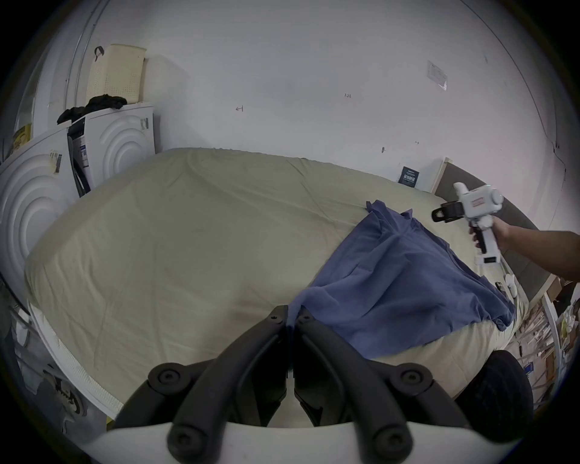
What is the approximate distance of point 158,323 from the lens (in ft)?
0.515

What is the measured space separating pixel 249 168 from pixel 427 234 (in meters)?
0.686

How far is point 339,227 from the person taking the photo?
39.7cm

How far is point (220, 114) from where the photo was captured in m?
0.864

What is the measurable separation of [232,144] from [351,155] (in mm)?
787

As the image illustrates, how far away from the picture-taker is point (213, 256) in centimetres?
26.4

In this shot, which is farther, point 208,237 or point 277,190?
point 277,190

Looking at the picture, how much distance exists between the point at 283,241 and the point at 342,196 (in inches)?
12.92

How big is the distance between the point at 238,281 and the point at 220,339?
0.089m

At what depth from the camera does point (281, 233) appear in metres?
0.341

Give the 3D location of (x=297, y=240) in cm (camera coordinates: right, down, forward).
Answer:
(1.4, 1.5, 33.4)

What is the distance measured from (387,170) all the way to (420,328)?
1.209m

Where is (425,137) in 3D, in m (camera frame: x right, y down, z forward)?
(1.022, -0.720, 0.893)

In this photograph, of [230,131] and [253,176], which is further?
[230,131]

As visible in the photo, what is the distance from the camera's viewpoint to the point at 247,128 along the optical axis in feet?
3.059

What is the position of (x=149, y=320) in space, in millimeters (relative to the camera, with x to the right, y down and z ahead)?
(-184, 115, 155)

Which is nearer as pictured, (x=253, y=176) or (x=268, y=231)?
(x=268, y=231)

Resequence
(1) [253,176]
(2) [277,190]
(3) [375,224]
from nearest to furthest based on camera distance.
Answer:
(3) [375,224], (2) [277,190], (1) [253,176]

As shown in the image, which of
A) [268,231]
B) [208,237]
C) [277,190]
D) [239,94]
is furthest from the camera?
[239,94]

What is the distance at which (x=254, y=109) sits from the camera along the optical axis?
859 mm

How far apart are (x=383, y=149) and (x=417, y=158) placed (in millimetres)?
336

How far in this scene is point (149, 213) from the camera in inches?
12.46

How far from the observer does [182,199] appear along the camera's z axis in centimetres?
38.4
